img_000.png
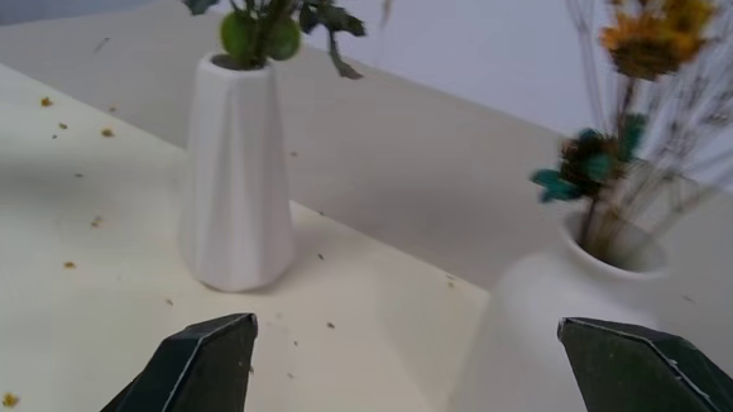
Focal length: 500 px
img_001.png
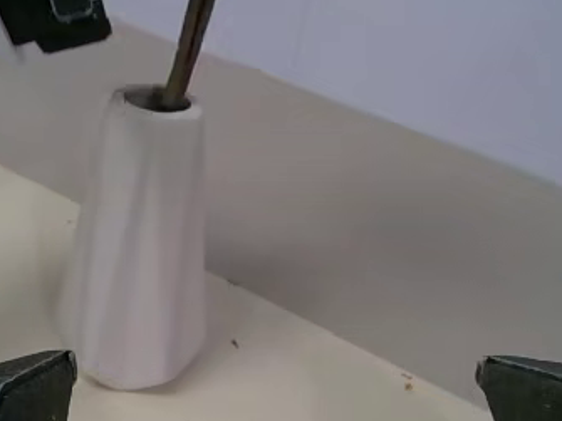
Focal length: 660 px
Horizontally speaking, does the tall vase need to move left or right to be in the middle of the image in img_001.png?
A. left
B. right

B. right

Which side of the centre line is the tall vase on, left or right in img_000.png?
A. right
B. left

B. left

